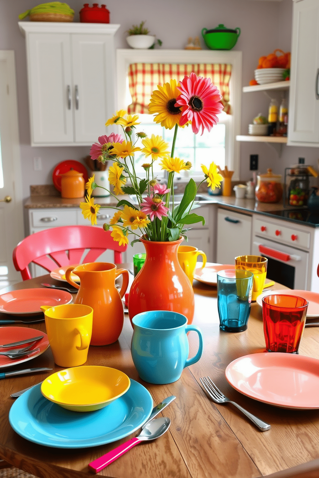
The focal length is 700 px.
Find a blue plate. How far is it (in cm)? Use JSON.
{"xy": [79, 424], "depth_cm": 130.4}
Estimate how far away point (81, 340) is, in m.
1.49
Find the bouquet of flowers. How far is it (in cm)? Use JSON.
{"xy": [149, 189], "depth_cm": 155.5}
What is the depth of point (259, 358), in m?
1.53
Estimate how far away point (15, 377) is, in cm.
149.5
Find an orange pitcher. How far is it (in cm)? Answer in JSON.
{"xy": [101, 297], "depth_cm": 161.7}
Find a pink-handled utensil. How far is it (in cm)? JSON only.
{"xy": [124, 447], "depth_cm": 123.9}
